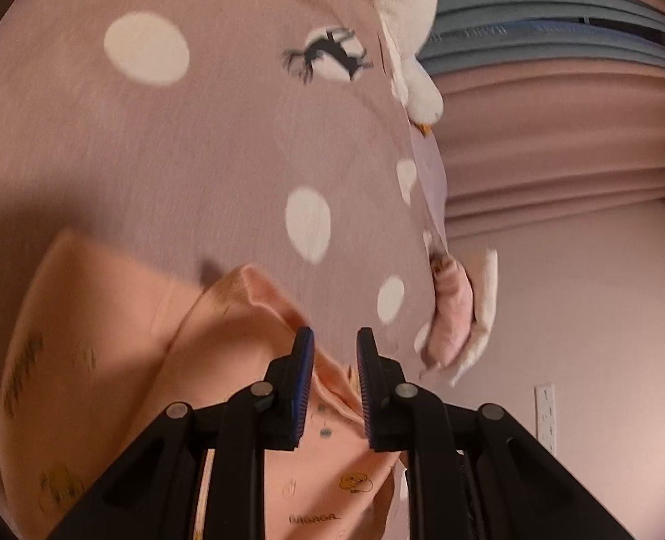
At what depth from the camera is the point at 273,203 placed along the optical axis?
0.708 feet

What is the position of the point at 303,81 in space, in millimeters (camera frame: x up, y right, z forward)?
(174, -29, 217)

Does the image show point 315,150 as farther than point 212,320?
Yes

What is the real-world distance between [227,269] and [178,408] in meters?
0.110

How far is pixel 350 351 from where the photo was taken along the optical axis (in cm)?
30.3

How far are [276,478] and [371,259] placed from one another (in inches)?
10.73

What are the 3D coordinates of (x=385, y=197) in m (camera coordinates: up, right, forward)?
(0.091, 0.065, 0.338)

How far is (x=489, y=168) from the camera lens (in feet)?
3.637

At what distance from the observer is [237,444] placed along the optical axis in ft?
0.187

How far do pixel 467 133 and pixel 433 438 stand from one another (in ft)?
4.106

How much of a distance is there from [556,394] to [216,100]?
1.336m

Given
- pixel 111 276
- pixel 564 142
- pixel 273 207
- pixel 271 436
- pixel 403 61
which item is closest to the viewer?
pixel 271 436

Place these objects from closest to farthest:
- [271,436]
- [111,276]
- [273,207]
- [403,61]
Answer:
[271,436], [111,276], [273,207], [403,61]

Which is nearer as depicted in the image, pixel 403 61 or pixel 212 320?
pixel 212 320

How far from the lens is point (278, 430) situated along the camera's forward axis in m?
0.069

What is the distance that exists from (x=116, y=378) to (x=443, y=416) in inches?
4.88

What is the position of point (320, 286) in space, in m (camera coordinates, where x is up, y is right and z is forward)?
(-0.015, -0.012, 0.264)

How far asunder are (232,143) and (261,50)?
0.097m

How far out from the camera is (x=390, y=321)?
0.412m

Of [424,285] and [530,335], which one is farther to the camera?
[530,335]

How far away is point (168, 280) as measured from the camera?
0.124 metres

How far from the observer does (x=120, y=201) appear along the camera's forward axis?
104mm

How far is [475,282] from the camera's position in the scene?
51.6 cm
